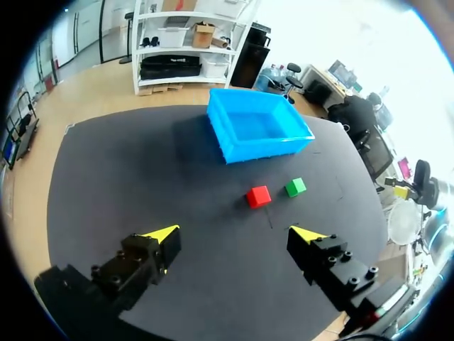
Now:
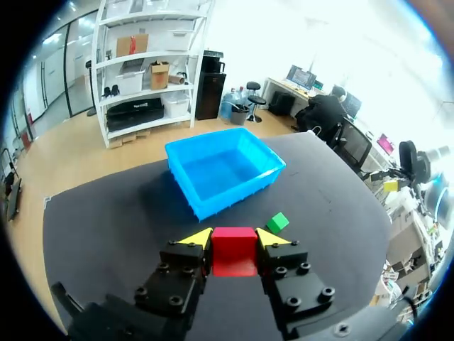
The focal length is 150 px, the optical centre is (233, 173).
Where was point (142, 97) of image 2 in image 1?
[181, 53]
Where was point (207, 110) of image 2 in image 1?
[243, 78]
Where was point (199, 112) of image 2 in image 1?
[235, 79]
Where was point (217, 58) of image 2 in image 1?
[264, 32]
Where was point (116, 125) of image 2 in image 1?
[150, 74]
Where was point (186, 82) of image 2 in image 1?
[228, 47]
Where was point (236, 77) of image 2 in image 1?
[279, 54]
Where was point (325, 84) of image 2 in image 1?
[363, 89]
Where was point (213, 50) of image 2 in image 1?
[261, 24]
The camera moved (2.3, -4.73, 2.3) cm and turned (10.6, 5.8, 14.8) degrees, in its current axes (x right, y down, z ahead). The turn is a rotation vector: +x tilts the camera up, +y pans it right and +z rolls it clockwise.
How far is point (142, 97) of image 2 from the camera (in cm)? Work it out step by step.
In image 1: (181, 53)
Lens distortion: too large to triangulate
Estimated depth: about 143.1 cm
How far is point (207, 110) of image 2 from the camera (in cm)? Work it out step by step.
In image 1: (243, 78)
Lens distortion: too large to triangulate
Estimated depth: about 189.6 cm
